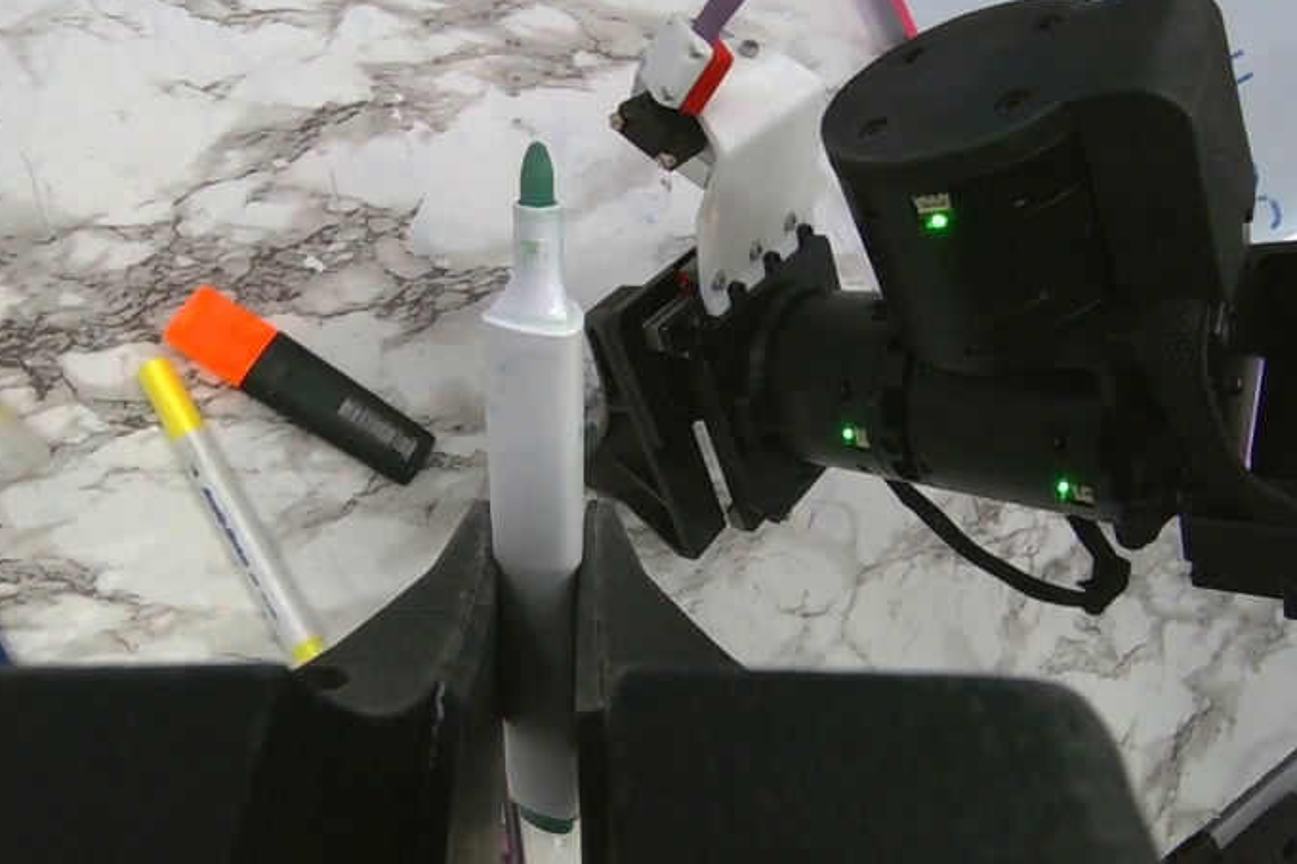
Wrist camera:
Operator: Suppose someone mistakenly exchanged the positions of the green-tipped pen at (535,407) and the black highlighter at (327,407). Would the black highlighter at (327,407) end up on the right or left of the green-tipped pen at (535,407) from this camera's view?
[A] right [B] left
Robot: A
Operator: If the camera's view of one object were obstructed by the other after lining them up, which would be getting obstructed, the yellow-ended pen at (227,510) or the green-tipped pen at (535,407)?
[A] the green-tipped pen [B] the yellow-ended pen
Robot: B
Operator: Would a student be correct in claiming the camera is closer to the black highlighter at (327,407) than to the green-tipped pen at (535,407)?
[A] no [B] yes
Robot: A
Operator: To centre the black highlighter at (327,407) in the next shot, should the wrist yaw right or left?
[A] right [B] left
Robot: B
Operator: Which sits closer to the frame's left border: the green-tipped pen at (535,407) or the yellow-ended pen at (227,510)?
[A] the yellow-ended pen [B] the green-tipped pen
Robot: A
